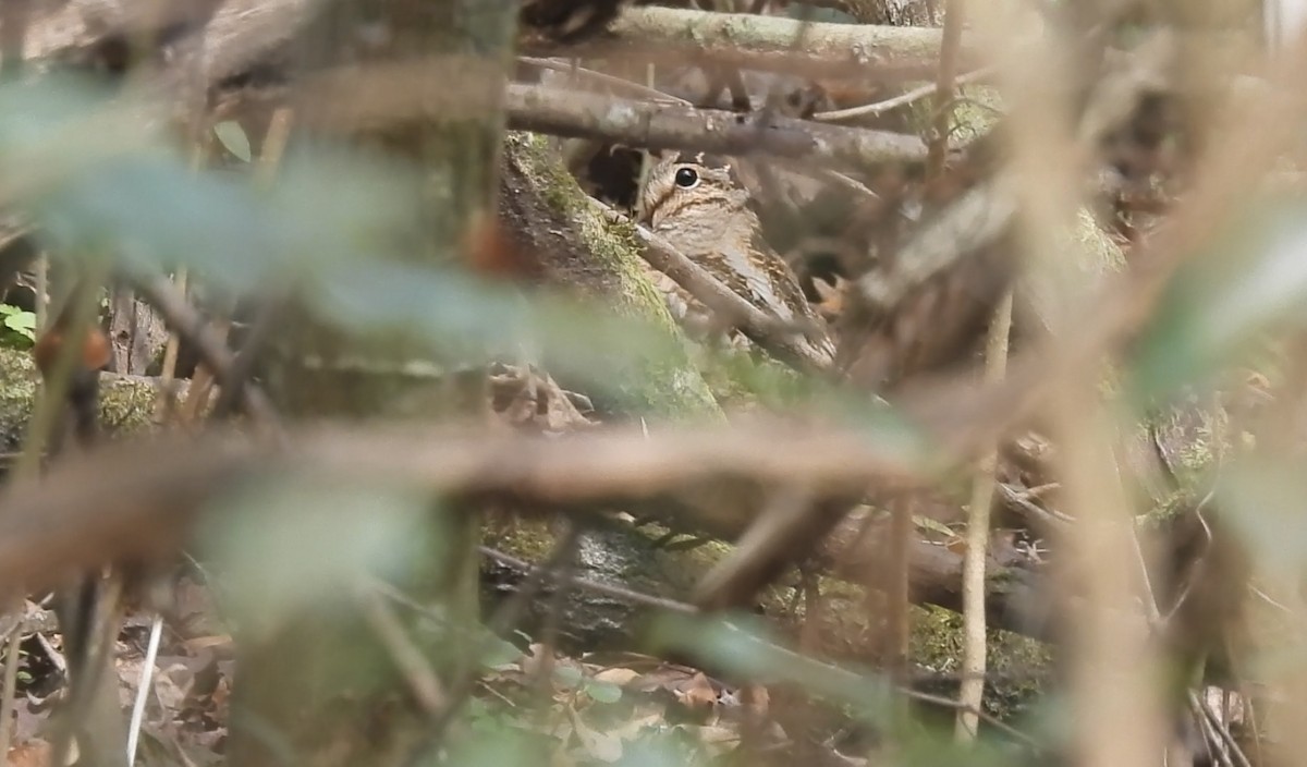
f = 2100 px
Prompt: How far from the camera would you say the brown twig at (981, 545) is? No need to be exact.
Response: Maybe 135 cm.

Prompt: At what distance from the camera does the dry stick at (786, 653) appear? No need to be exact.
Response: Approximately 96 cm.

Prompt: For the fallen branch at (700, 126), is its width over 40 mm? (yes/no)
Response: No

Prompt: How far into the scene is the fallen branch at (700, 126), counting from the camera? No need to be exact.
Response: Its depth is about 138 cm.

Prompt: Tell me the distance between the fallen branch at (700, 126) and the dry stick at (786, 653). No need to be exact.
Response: Best guess: 51 cm.

